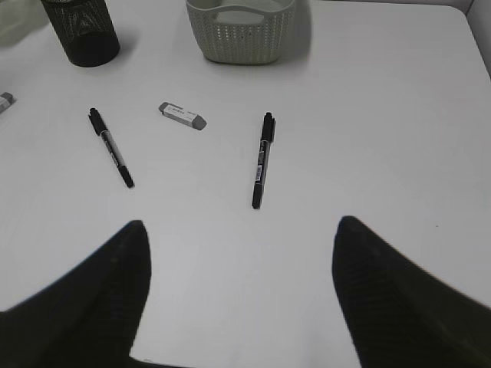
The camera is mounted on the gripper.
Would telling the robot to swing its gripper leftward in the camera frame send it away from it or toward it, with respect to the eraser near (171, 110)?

toward it

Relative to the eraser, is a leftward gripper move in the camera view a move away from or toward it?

toward

